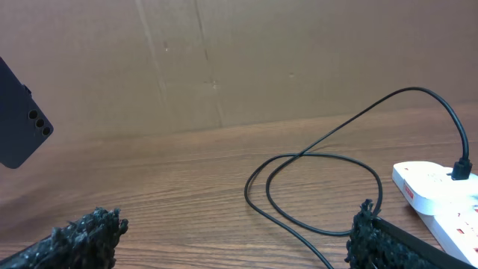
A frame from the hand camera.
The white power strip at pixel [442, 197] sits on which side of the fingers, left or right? right
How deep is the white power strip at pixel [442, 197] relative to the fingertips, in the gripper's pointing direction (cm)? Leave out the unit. 13.0
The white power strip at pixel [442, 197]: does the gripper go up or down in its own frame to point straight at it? down
